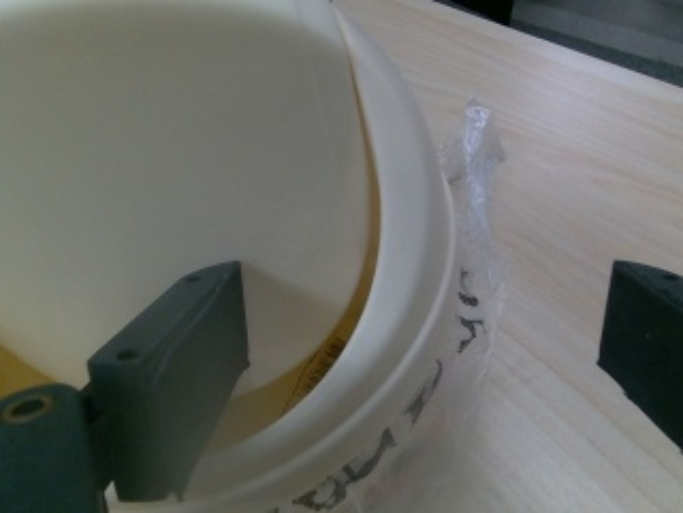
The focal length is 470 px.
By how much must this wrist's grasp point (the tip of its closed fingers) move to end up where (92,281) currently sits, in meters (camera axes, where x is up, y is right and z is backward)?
(0.001, -0.078, -0.005)

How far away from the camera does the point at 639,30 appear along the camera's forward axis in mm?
1458

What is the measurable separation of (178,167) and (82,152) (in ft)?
0.072

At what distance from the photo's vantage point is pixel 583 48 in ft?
4.820

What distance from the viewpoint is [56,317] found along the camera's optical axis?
0.389ft

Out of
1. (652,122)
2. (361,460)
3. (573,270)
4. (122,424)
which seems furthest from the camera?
(652,122)

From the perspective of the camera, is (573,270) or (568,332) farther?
(573,270)

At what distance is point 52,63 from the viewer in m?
0.100

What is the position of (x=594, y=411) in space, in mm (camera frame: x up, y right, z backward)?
(-70, 115, -199)

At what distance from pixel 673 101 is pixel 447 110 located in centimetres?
15.7

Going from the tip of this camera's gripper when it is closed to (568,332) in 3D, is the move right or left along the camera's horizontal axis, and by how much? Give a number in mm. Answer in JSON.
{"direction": "right", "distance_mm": 95}

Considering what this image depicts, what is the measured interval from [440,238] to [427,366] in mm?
30

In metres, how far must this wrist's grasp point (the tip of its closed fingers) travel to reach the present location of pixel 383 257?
0.021

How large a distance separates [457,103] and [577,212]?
13.3 cm

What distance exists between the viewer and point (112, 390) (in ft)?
0.207

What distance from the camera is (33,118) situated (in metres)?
0.111

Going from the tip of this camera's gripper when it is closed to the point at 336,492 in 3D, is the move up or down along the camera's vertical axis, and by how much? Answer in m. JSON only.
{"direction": "down", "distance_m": 0.051}

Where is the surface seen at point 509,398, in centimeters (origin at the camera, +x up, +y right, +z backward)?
(-6.7, 7.9, -21.2)

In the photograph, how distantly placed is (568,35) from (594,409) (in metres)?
1.706

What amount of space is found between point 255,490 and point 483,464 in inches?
5.58

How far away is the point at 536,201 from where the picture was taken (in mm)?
276

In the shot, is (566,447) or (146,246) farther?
(566,447)

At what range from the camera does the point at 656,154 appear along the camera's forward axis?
0.277 meters

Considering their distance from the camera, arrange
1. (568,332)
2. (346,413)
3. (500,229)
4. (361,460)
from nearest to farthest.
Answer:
(346,413) < (361,460) < (568,332) < (500,229)

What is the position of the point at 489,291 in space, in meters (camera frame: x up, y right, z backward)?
(-0.019, 0.081, -0.246)

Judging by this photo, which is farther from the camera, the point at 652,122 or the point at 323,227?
the point at 652,122

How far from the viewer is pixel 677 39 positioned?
54.77 inches
